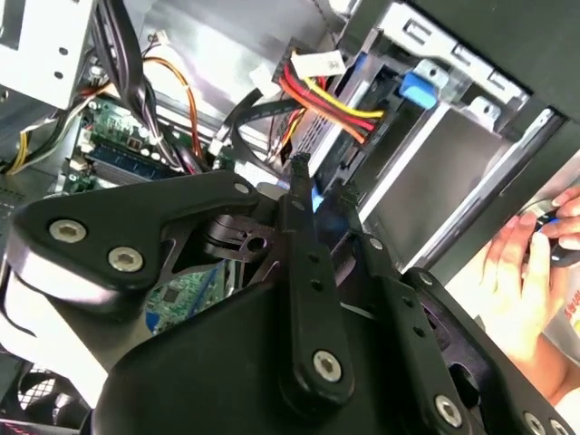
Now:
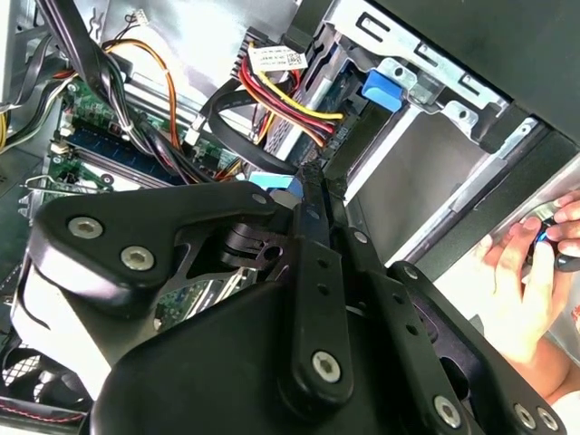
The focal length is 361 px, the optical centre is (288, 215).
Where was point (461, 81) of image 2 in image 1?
[489, 77]
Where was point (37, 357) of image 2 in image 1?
[50, 381]
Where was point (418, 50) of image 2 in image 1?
[454, 51]
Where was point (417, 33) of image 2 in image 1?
[454, 35]
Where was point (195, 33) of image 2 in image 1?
[212, 52]
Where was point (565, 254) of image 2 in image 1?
[563, 247]
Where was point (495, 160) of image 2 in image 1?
[516, 150]
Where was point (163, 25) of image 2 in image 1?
[182, 44]
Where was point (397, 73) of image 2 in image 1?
[431, 74]
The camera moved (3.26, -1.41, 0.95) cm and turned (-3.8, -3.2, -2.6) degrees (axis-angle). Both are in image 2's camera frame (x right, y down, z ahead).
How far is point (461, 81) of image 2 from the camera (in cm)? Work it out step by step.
Same point in image 1: (489, 77)
Lens distortion: small
With the camera's turn undone = (489, 77) rotated by (3.8, 3.2, 2.6) degrees = (530, 54)
Shift in x = 530 − 461 = 69 px
Pixels from centre = 530 − 288 = 242 px
Depth = (focal length × move right − pixels from centre × move ahead) / shift = (361 × 3.26 − 242 × 0.95) / 69 = (1176.86 − 229.9) / 69 = 946.96 / 69 = 13.7 cm
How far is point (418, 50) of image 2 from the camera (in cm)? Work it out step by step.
Same point in image 1: (454, 51)
Lens distortion: small
With the camera's turn undone = (454, 51) rotated by (3.8, 3.2, 2.6) degrees = (494, 25)
Shift in x = 494 − 418 = 76 px
Pixels from centre = 494 − 288 = 206 px
Depth = (focal length × move right − pixels from centre × move ahead) / shift = (361 × 3.26 − 206 × 0.95) / 76 = (1176.86 − 195.7) / 76 = 981.16 / 76 = 12.9 cm
